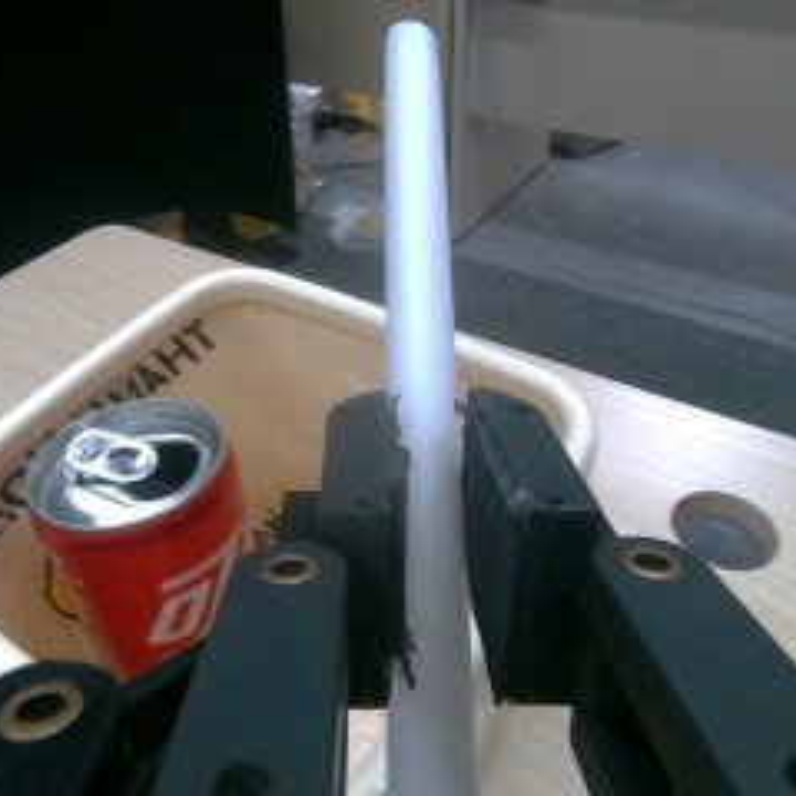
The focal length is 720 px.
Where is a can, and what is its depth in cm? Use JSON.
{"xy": [134, 489], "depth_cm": 18.9}
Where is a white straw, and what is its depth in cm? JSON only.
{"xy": [412, 339], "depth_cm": 11.4}
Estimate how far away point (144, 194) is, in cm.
153.5
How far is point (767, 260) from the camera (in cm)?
174.6
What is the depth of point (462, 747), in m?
0.080
